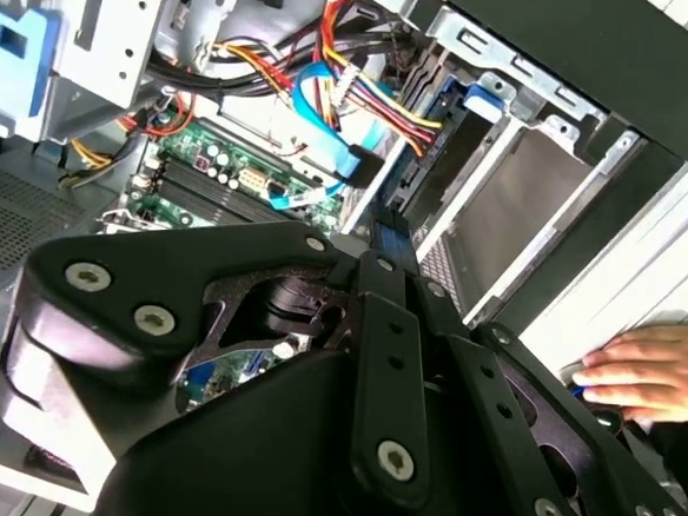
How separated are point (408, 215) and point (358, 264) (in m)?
0.118

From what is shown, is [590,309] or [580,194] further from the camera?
[590,309]

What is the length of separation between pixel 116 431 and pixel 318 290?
6.1 centimetres

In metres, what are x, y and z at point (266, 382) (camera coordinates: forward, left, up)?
(0.077, 0.013, -0.021)

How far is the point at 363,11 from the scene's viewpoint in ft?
0.855

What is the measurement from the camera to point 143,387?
69mm

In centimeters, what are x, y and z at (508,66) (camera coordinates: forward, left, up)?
(18.6, -6.6, 7.7)

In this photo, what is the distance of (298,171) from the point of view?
381 mm

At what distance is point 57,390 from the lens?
6.8 cm

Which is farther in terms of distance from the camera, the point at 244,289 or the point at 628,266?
the point at 628,266

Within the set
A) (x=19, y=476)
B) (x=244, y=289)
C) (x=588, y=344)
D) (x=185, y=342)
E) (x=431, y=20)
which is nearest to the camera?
(x=185, y=342)

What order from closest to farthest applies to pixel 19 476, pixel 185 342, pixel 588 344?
pixel 185 342, pixel 19 476, pixel 588 344

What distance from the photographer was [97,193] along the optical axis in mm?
392

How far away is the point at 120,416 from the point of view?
0.067m

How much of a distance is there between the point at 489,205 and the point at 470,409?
287mm

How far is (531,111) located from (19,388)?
0.212 m

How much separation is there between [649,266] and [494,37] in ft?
1.088

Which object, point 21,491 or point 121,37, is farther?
point 21,491

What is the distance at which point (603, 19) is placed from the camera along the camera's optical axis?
0.172 metres

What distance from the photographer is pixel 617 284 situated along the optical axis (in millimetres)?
424

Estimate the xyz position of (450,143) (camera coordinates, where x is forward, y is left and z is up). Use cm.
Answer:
(21.7, -5.0, 5.4)

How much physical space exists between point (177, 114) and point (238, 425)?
1.064 feet

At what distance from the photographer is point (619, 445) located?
96 millimetres
